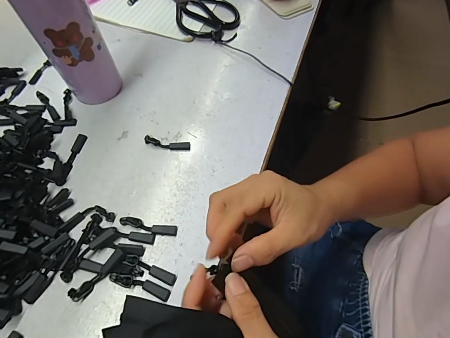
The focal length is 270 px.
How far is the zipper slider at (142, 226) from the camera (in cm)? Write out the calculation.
Edge pixels: (119, 220), (177, 232)
Real span ≈ 5.8 cm
Apparent span = √((177 − 119)² + (232 − 220)²) = 59 px
Depth = focal length × real span / apparent span = 270 × 5.8 / 59 = 26.5 cm
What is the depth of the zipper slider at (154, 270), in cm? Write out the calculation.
Edge pixels: (137, 262), (175, 281)
Real span ≈ 3.9 cm
Apparent span = √((175 − 137)² + (281 − 262)²) = 42 px
Depth = focal length × real span / apparent span = 270 × 3.9 / 42 = 25.1 cm
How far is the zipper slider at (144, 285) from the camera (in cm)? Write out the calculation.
Edge pixels: (110, 274), (169, 295)
Real span ≈ 5.5 cm
Apparent span = √((169 − 110)² + (295 − 274)²) = 63 px
Depth = focal length × real span / apparent span = 270 × 5.5 / 63 = 23.6 cm
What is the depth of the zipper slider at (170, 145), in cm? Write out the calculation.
Edge pixels: (144, 140), (190, 148)
Real span ≈ 5.5 cm
Apparent span = √((190 − 144)² + (148 − 140)²) = 47 px
Depth = focal length × real span / apparent span = 270 × 5.5 / 47 = 31.6 cm
